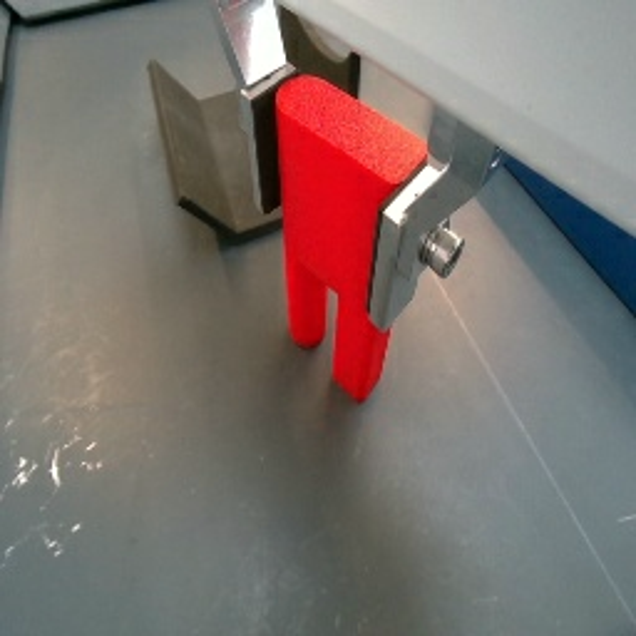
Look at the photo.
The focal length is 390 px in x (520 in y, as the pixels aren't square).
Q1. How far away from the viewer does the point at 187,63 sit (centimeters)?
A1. 34.0 cm

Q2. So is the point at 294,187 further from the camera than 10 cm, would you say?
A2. Yes

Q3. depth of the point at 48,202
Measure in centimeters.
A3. 26.1 cm

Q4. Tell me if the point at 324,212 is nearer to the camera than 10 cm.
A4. No

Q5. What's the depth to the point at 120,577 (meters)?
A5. 0.157 m

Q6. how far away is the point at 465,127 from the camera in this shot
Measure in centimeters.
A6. 8.9 cm

